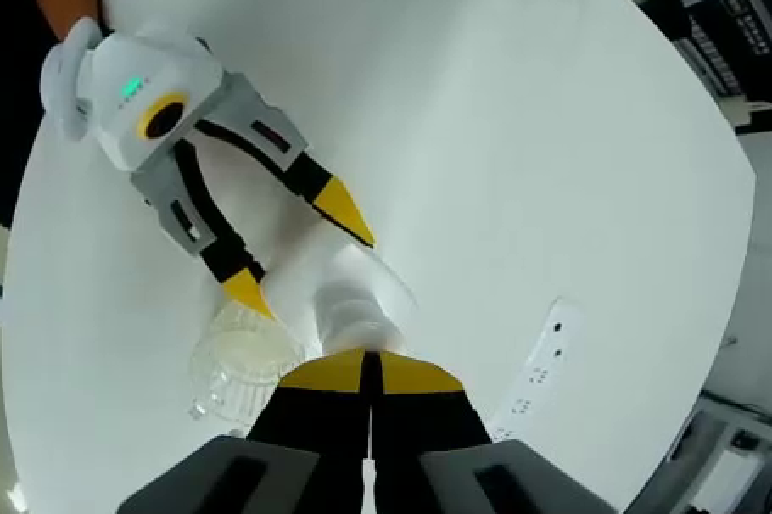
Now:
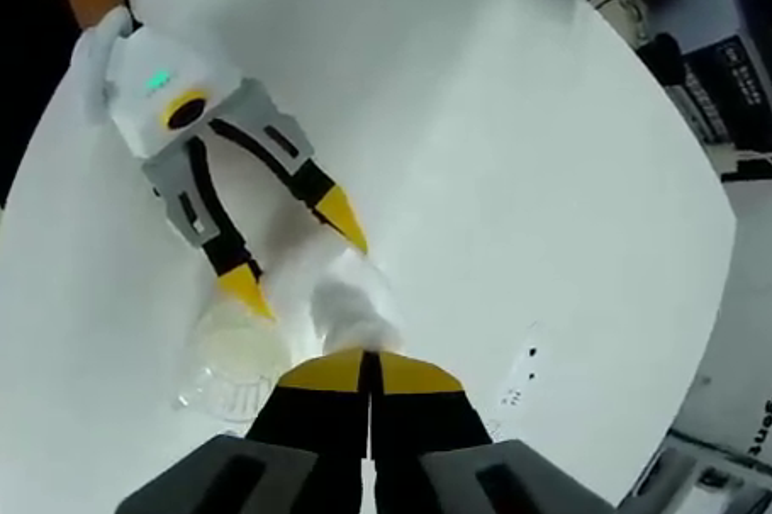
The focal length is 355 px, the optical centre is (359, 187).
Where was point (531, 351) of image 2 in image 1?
[556, 327]
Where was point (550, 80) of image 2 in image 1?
[552, 45]
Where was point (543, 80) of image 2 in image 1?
[545, 45]
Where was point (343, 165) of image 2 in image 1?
[339, 155]
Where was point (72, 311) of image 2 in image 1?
[84, 328]
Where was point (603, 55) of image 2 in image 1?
[605, 14]
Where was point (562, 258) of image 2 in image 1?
[578, 231]
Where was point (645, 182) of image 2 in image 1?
[659, 144]
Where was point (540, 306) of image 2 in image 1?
[559, 282]
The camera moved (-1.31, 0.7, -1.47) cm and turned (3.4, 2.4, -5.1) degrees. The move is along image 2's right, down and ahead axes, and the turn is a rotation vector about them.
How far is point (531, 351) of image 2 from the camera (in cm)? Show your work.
In image 1: (556, 327)
Lens distortion: too large to triangulate
Depth ≈ 34.4 cm
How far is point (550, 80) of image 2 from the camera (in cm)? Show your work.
In image 1: (552, 45)
Lens distortion: too large to triangulate
Depth ≈ 37.3 cm
